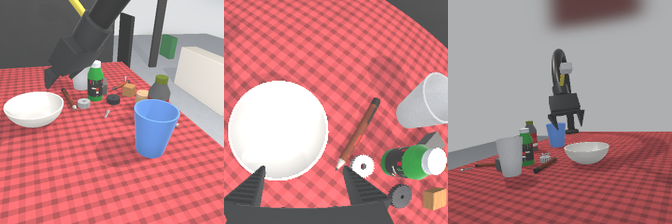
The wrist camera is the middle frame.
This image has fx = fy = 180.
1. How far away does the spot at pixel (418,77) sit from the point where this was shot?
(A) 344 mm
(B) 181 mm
A
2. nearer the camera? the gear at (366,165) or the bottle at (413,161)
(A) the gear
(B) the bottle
B
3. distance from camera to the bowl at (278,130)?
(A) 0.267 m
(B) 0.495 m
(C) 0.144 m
A
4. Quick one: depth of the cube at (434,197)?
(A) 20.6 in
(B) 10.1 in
B
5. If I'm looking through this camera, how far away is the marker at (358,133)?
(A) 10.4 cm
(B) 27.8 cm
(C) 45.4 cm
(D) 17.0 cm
B
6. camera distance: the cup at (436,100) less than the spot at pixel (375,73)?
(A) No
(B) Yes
B
